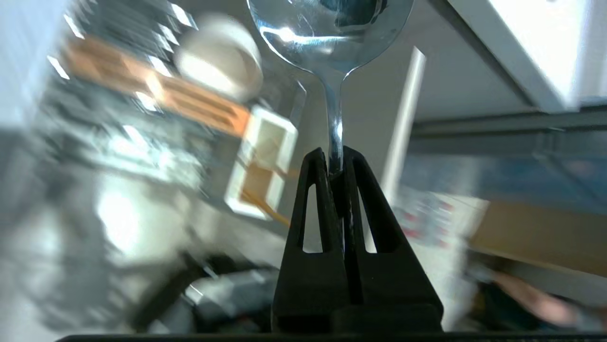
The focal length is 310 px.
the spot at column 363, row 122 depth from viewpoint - 17.4 in
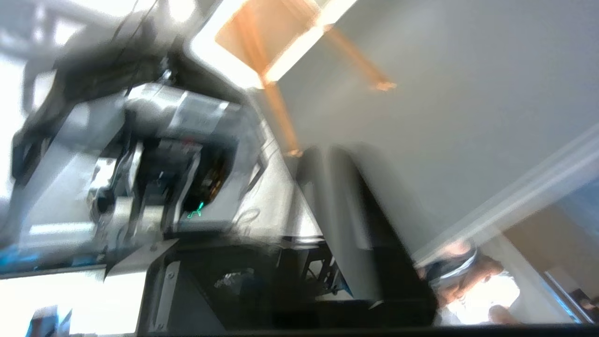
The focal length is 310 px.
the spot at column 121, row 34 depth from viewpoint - 25.4 in
